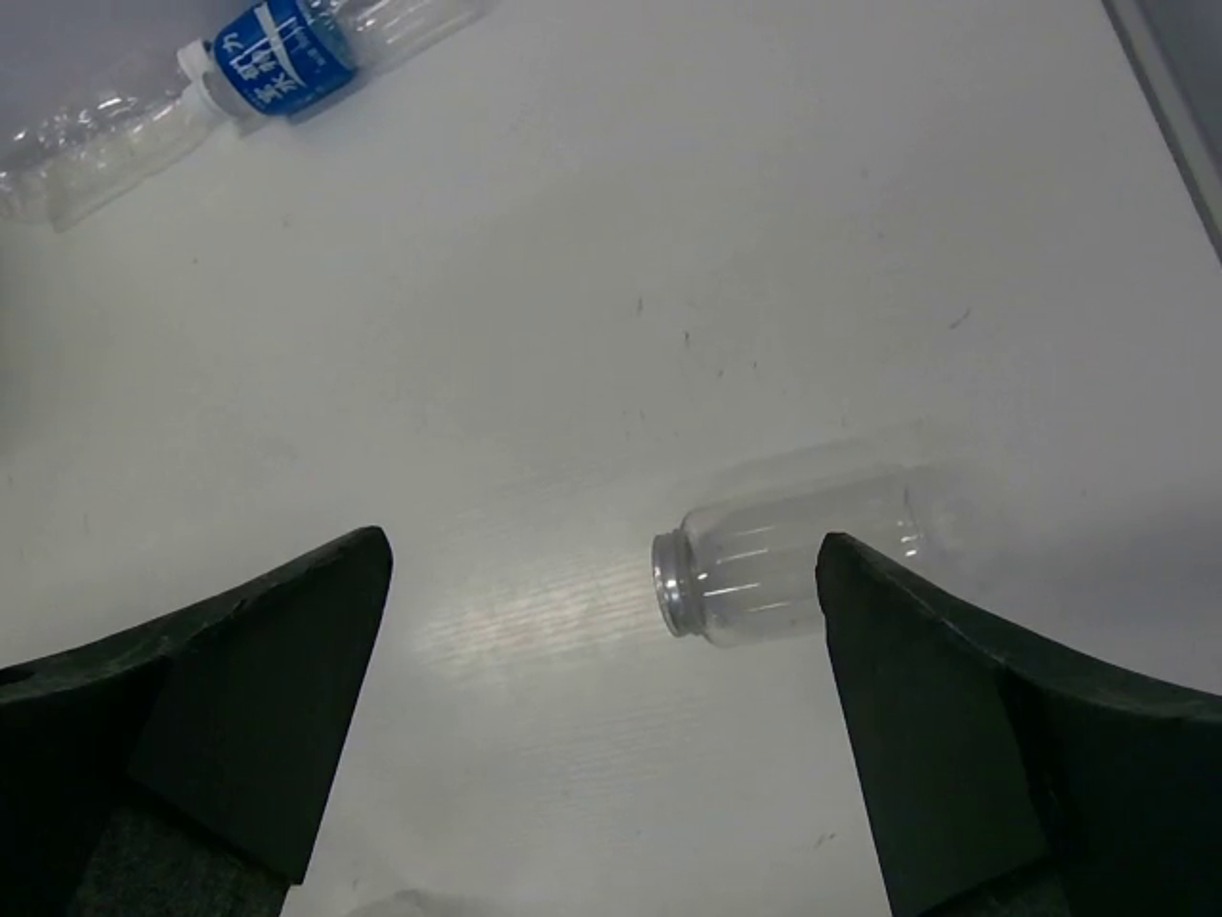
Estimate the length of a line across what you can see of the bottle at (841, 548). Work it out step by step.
Real span ≈ 16.9 cm
Edge pixels: (657, 596), (977, 514)
Span in pixels = √((977 − 657)² + (596 − 514)²) = 330 px
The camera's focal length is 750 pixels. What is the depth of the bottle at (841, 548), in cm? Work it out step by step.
Depth = focal length × real span / span in pixels = 750 × 16.9 / 330 = 38.4 cm
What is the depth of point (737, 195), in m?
0.440
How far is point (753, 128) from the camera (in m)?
0.443
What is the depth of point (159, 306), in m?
0.552
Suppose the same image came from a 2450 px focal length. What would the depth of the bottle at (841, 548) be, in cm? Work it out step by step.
Depth = focal length × real span / span in pixels = 2450 × 16.9 / 330 = 125.5 cm
